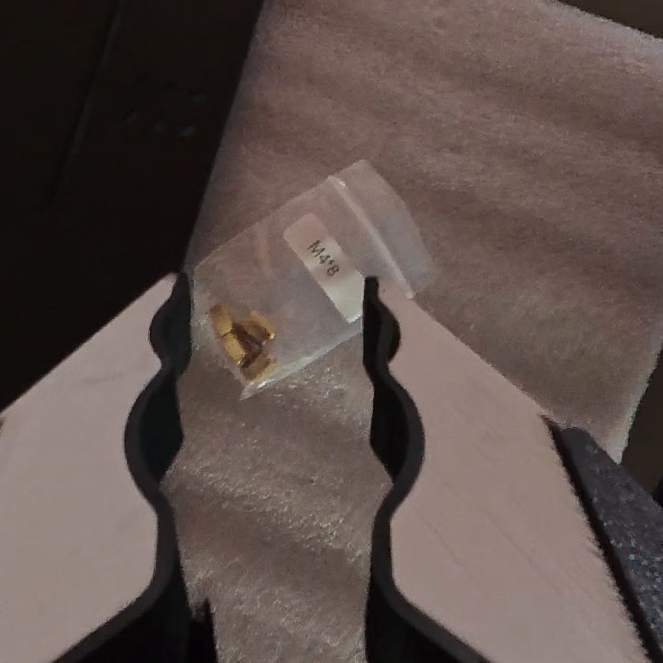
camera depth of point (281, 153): 19.2 cm.
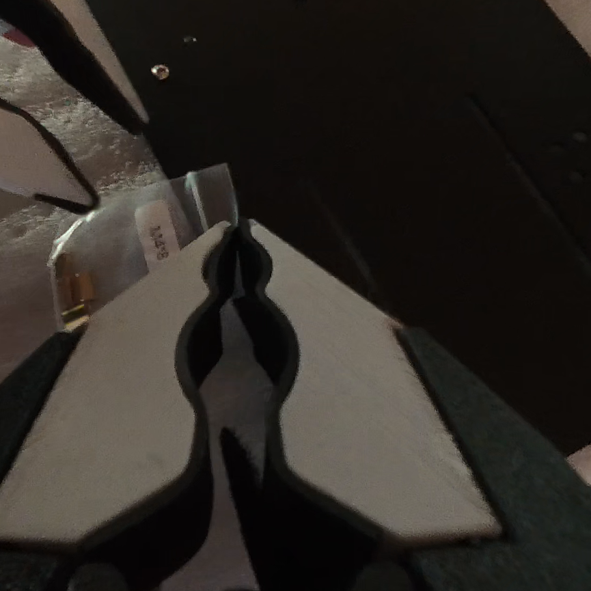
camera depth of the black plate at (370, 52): 17.4 cm.
